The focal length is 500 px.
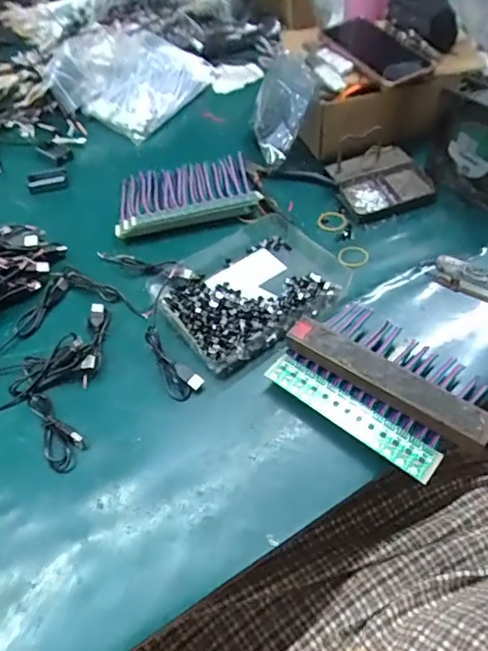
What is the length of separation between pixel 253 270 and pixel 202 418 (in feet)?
0.624

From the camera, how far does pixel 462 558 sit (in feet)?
1.461

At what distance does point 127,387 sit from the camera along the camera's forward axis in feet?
1.610

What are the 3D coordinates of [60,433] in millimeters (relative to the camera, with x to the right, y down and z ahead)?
(-164, 97, 450)

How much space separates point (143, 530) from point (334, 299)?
0.984 feet

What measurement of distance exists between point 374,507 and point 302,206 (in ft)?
1.215

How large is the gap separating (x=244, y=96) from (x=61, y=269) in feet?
1.566

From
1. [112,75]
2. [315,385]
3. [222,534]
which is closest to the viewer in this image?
[222,534]

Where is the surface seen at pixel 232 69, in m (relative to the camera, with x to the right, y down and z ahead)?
(-0.019, -0.431, 0.843)

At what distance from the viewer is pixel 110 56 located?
31.04 inches

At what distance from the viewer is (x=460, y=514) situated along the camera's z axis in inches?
18.80

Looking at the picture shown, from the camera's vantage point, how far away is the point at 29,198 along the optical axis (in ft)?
2.251

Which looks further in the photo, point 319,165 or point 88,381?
point 319,165

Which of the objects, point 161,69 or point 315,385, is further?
point 161,69

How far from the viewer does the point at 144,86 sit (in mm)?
773

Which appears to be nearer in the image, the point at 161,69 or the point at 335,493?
the point at 335,493

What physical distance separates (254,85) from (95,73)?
0.264 m

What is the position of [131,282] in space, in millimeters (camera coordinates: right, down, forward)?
(-129, -50, 576)

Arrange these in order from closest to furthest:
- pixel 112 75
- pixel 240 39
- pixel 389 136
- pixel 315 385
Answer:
pixel 315 385
pixel 389 136
pixel 112 75
pixel 240 39

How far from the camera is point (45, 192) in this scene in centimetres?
69.4

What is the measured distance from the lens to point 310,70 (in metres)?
0.658

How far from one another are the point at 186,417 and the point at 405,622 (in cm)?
25.0

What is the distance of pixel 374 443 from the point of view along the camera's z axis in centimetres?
42.1
